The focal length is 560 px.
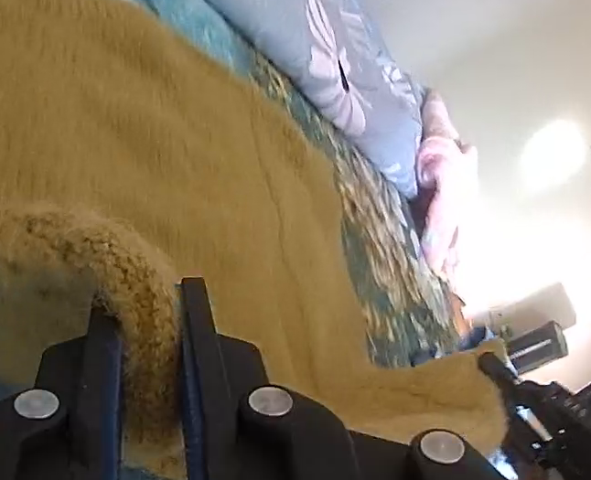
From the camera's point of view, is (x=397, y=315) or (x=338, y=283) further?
(x=397, y=315)

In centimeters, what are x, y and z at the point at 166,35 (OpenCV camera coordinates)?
(-9.5, -15.7, 40.2)

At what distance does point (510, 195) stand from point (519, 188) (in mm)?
52

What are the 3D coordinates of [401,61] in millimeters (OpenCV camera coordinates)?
(592, -909, 2853)

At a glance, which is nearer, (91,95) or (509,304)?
(91,95)

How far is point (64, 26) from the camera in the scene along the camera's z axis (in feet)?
0.992

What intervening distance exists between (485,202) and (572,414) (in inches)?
84.60

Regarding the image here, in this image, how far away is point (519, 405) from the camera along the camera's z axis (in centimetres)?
43.7

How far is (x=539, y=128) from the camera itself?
7.850ft

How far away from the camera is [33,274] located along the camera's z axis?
10.6 centimetres

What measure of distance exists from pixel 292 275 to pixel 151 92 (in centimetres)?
17.8

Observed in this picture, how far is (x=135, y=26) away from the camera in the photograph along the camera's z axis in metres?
0.369

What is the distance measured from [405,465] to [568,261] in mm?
2385

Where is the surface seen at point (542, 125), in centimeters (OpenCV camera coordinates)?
(116.0, -46.4, 238.2)

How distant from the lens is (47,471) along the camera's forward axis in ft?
0.218

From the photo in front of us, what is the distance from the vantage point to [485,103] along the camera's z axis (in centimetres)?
255.3

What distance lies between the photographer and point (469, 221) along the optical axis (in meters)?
1.175

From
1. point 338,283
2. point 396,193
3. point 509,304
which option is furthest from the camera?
point 509,304

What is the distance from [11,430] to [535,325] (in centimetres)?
236.5

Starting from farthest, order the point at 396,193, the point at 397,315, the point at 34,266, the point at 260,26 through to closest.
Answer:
the point at 396,193 > the point at 397,315 > the point at 260,26 > the point at 34,266

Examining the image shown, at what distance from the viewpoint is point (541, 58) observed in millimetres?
2460

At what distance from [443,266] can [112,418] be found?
1136 millimetres

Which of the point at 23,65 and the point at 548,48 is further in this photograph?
the point at 548,48
